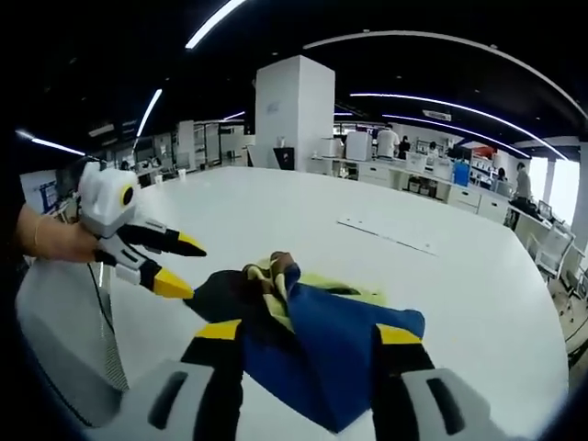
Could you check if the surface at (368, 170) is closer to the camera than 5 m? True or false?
true
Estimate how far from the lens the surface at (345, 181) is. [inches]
The range from the camera to the surface at (345, 181) is 41.3 in.
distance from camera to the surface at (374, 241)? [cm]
The range from the camera to the surface at (374, 241) is 44.5 cm.
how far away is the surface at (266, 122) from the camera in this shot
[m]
From the viewpoint of this photo, the surface at (266, 122) is 2.799 m away.
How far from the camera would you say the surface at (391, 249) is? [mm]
From where the picture was taken, the surface at (391, 249) is about 411 mm away.
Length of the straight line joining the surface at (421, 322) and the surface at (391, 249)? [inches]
The vector from the surface at (421, 322) to the surface at (391, 249) has a length of 9.9 in.
